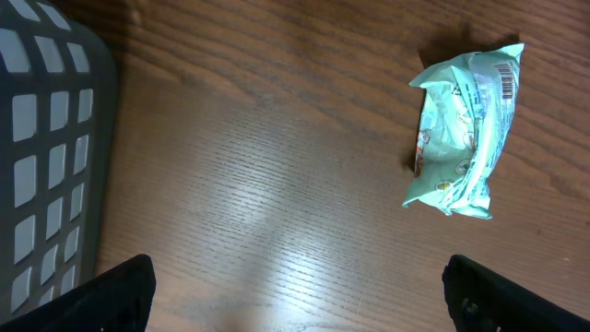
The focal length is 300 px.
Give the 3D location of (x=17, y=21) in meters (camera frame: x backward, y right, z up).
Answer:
(-0.140, -0.132, 0.068)

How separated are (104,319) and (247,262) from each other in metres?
0.206

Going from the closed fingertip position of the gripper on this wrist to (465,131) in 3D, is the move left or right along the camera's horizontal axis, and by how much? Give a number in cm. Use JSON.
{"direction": "right", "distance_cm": 11.0}

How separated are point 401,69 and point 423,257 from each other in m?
0.163

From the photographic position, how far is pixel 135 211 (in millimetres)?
270

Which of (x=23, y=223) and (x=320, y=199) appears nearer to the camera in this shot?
(x=23, y=223)

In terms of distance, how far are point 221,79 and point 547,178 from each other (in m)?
0.269

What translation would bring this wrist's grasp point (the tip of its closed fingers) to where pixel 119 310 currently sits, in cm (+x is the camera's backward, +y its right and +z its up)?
(1.3, -4.8, -0.6)

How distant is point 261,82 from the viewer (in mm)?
229

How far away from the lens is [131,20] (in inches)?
8.71

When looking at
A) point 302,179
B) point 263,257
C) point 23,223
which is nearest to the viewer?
point 23,223

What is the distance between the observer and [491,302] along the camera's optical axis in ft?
0.227

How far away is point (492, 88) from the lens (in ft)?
0.605

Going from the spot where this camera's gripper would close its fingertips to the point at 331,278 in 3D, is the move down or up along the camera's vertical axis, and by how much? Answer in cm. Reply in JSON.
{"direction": "down", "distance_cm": 7.0}

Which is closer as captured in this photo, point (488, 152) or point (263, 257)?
point (488, 152)

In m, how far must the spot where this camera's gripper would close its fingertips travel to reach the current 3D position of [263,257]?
0.189

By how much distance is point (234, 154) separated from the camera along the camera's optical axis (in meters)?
0.247

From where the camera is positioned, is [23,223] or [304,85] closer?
[23,223]

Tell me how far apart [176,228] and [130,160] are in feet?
0.234

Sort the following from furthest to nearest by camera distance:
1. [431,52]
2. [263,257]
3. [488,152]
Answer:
[263,257]
[431,52]
[488,152]

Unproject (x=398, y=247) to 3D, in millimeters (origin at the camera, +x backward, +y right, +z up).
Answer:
(-263, 89, -71)

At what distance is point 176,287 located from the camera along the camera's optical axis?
29.2 cm

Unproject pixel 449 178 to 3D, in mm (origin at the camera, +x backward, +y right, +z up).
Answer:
(-201, 103, -8)

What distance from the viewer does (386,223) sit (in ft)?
0.843

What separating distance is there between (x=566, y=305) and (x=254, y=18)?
36.5cm

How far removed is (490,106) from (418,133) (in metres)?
0.051

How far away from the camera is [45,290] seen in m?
0.202
